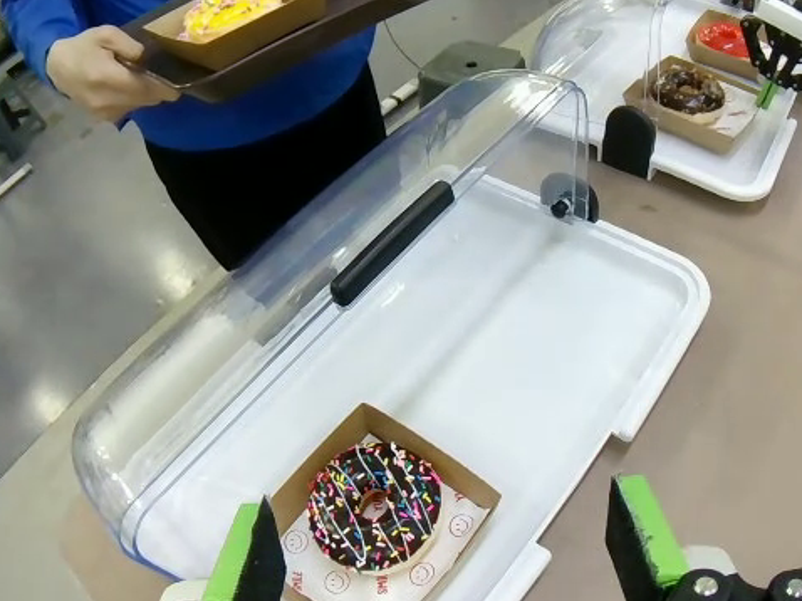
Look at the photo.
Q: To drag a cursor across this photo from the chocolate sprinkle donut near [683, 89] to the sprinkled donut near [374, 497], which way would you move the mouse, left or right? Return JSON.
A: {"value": "left"}
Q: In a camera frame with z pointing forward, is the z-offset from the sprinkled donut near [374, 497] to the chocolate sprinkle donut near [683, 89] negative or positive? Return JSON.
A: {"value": "positive"}
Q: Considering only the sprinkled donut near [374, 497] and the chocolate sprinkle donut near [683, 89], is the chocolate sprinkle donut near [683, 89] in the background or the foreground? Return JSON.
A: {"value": "the background"}
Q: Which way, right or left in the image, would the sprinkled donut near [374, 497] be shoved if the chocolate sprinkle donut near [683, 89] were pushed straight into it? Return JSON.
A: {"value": "left"}
